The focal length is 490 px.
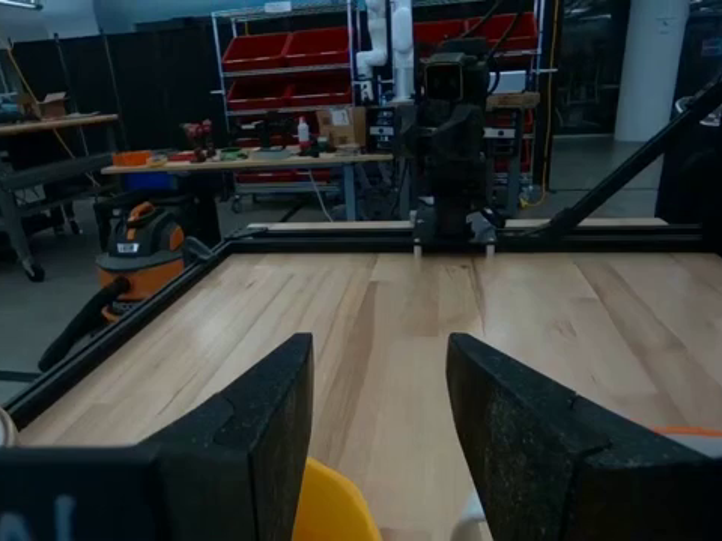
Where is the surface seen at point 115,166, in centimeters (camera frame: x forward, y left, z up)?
(321.3, 165.8, 70.3)

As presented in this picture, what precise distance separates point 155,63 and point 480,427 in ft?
15.195

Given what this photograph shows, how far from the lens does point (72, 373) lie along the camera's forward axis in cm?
45.8

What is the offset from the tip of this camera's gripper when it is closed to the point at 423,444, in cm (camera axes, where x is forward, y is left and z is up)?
(25.0, -3.9, -10.8)

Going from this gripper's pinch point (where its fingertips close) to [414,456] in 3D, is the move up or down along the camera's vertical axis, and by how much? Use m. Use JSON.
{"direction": "down", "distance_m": 0.113}

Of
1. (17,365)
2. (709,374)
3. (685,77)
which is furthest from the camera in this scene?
(685,77)

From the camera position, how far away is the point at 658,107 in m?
4.806

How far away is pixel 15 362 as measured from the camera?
226.4 centimetres

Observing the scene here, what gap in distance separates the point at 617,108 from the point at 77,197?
5073mm

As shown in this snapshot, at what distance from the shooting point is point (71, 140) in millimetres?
3917

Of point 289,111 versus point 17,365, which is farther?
point 289,111

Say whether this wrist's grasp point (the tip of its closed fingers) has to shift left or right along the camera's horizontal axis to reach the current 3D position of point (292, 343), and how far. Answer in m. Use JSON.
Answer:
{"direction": "left", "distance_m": 0.020}

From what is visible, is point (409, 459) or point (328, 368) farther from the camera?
point (328, 368)

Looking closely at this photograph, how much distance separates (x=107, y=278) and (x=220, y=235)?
1.087m

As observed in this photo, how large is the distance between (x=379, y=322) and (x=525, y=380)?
471 mm

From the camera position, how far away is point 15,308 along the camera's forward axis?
2881 millimetres

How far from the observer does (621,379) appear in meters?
0.425

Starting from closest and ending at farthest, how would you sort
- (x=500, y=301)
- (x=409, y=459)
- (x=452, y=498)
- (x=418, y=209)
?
(x=452, y=498) < (x=409, y=459) < (x=500, y=301) < (x=418, y=209)

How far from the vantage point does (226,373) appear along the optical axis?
1.528ft

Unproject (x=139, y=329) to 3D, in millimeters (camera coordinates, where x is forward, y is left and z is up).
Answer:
(564, 263, -70)

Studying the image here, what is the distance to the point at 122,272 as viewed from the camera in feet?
7.142

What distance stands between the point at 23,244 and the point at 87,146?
3.614ft

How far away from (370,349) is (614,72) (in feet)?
17.923

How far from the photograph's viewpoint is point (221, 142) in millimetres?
3687

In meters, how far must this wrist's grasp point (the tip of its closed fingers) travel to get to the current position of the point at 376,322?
0.444

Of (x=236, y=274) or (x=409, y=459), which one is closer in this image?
(x=409, y=459)

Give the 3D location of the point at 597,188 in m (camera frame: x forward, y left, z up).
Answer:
(0.707, -0.338, 0.117)
